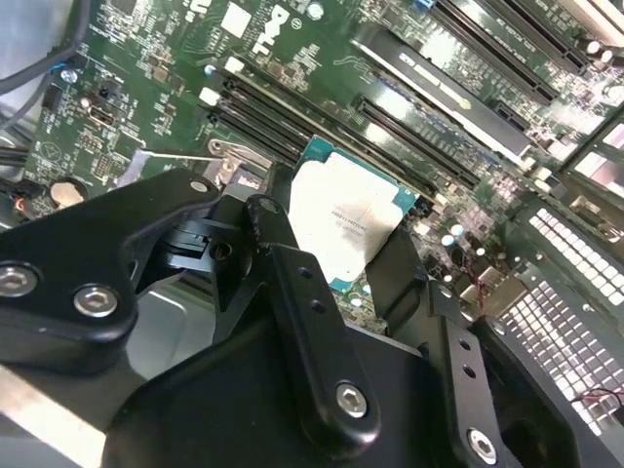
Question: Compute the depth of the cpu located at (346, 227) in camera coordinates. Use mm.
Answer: 145 mm

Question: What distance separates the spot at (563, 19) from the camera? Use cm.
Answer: 20.1 cm

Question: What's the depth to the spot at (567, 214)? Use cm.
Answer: 20.1 cm

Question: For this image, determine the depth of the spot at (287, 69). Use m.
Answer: 0.214 m

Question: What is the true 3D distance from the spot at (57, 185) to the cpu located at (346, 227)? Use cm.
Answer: 20.0 cm

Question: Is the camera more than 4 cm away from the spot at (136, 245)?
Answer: yes

